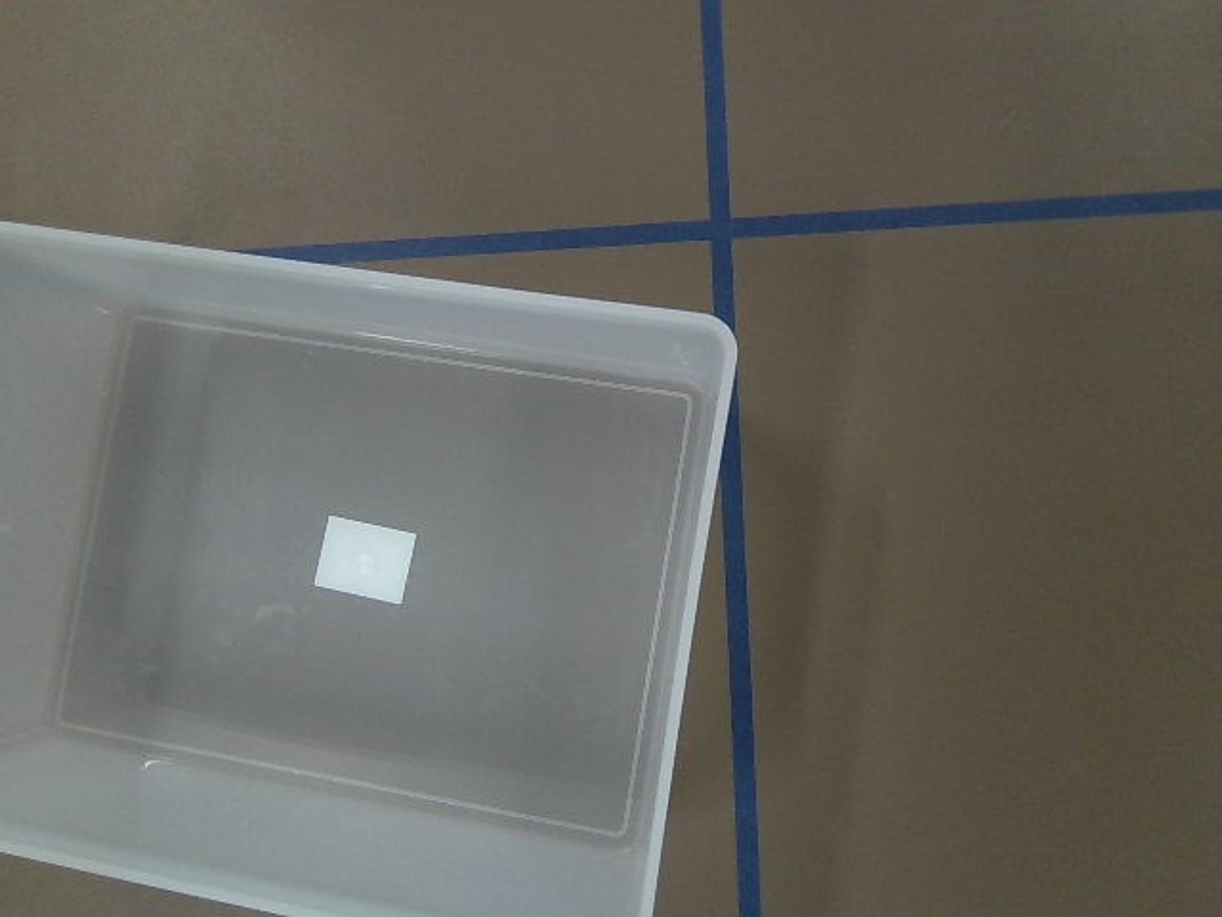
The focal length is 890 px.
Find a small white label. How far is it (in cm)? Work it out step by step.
Pixel: (367, 558)
Opposite edges: (320, 550), (410, 569)
Size in the image = √((410 − 320)² + (569 − 550)²) = 92 px
Actual size ≈ 4.6 cm
Distance from the camera = focal length × actual size / size in the image = 890 × 4.6 / 92 = 44.5 cm
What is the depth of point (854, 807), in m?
0.406
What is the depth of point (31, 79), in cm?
47.7
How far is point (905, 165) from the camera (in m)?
0.424
